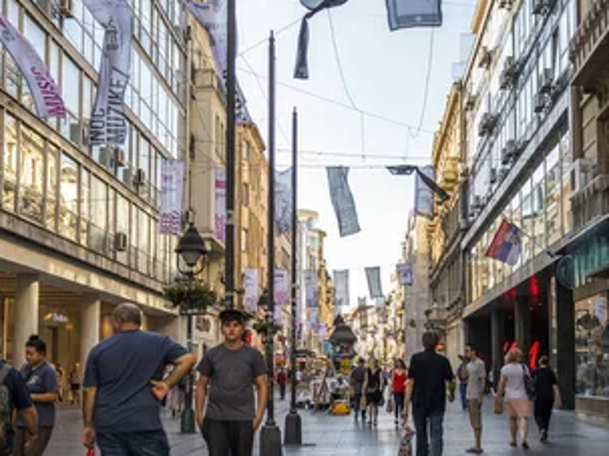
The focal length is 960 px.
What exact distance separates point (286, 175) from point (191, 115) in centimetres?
2406

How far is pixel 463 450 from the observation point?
1548cm

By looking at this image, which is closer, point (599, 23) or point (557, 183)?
point (599, 23)

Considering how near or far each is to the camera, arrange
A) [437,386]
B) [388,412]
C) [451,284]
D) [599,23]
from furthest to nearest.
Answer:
[451,284] → [388,412] → [599,23] → [437,386]

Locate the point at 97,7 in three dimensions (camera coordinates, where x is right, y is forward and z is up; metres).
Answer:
(-3.78, 18.63, 4.07)

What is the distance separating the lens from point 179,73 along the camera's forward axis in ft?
162

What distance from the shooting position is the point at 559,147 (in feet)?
89.7

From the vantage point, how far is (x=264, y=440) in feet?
43.8

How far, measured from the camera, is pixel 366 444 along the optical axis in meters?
17.4

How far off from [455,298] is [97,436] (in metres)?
51.2

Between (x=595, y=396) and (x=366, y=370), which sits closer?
(x=595, y=396)

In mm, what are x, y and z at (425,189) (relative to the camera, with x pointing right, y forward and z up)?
(4854, 38621, 1536)

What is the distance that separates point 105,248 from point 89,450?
1154 inches

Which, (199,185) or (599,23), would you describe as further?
(199,185)

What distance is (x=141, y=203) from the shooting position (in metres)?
41.7

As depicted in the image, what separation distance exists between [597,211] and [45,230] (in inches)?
639

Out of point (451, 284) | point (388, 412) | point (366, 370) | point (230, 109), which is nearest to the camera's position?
point (230, 109)

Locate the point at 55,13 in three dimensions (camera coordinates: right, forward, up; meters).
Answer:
(-7.37, 30.20, 6.38)

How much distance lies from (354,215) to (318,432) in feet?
40.1

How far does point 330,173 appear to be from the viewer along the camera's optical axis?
31.2 metres

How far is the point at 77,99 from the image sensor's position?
3302cm

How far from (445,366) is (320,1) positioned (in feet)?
22.5

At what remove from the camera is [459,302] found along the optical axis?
5406 cm
